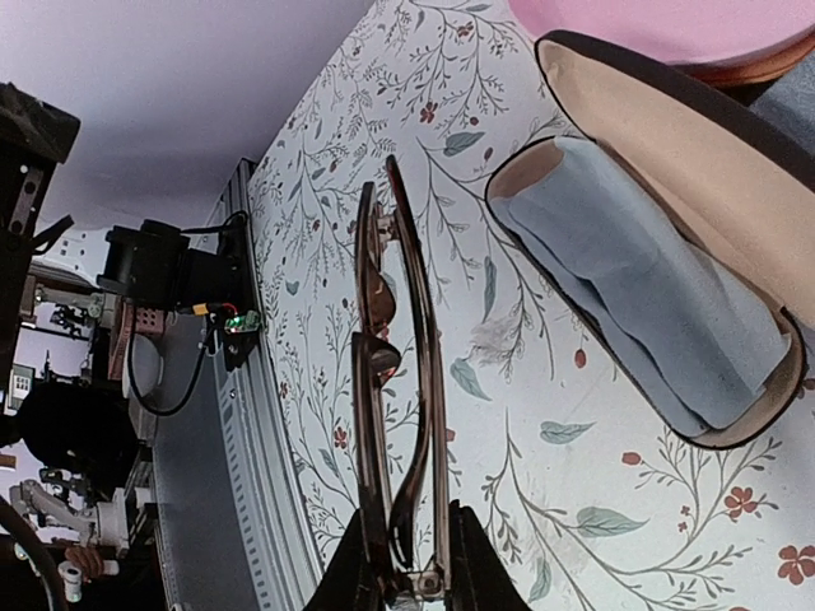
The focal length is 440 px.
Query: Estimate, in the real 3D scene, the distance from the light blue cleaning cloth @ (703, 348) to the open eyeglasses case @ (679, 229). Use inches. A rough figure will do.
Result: 2 inches
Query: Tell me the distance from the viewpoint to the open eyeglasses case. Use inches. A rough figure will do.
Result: 6 inches
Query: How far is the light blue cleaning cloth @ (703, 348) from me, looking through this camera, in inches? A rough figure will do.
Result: 5 inches
